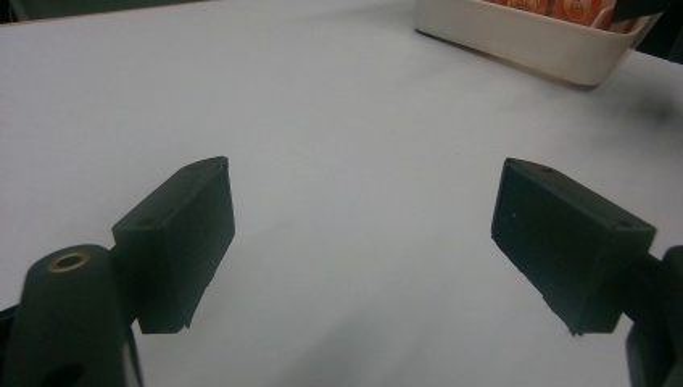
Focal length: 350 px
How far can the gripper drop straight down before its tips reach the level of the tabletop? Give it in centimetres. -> ~6.2 centimeters
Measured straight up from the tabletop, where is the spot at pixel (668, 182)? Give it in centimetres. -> ~0.0 centimeters
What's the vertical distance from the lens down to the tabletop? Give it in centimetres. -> ~13.0 centimeters
